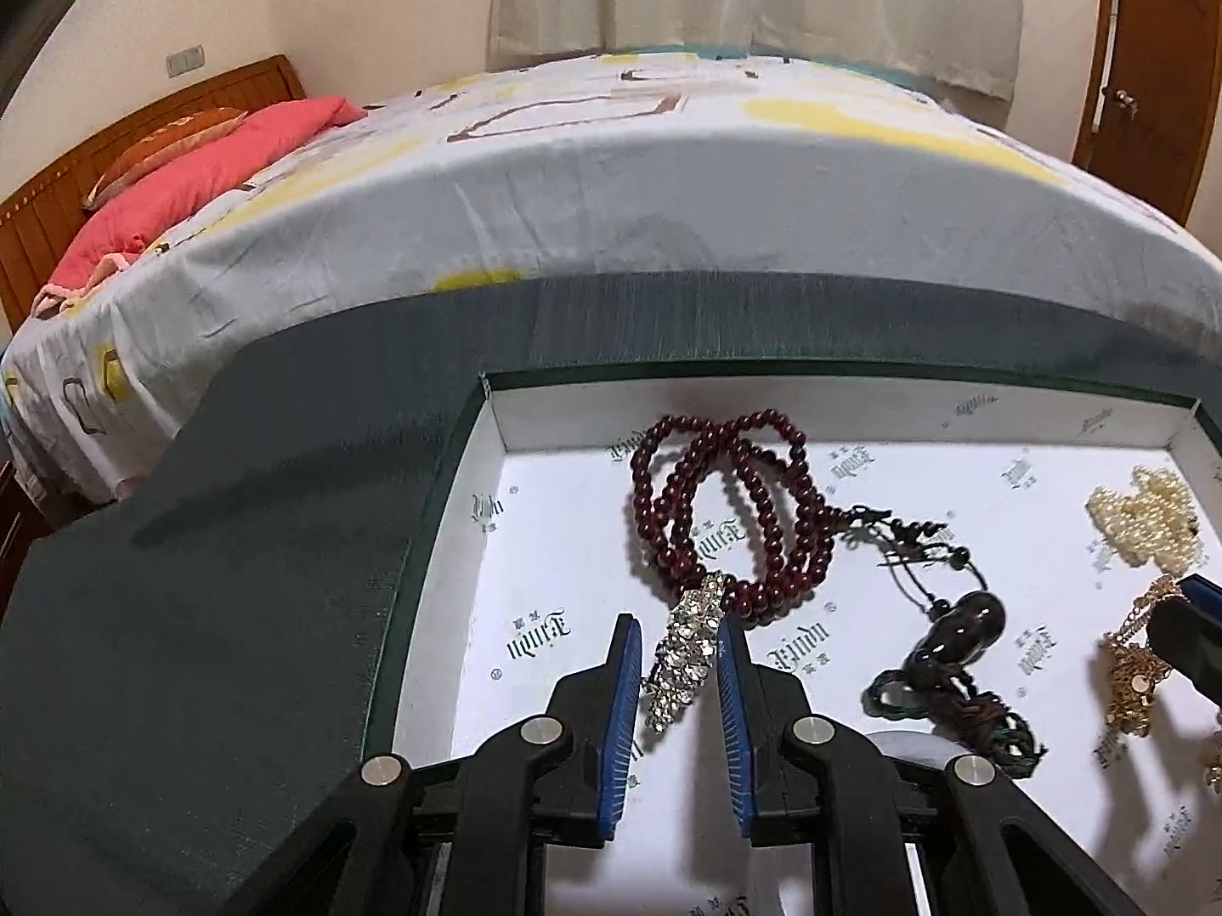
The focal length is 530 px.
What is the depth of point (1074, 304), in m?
0.298
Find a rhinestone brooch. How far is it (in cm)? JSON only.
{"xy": [686, 662], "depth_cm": 12.4}
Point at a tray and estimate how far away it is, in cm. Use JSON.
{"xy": [440, 496], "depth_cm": 13.4}
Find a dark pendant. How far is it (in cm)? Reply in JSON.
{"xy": [954, 635], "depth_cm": 12.2}
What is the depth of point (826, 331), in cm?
25.3
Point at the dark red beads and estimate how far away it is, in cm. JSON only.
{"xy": [722, 496], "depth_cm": 16.8}
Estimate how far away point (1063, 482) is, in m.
0.171
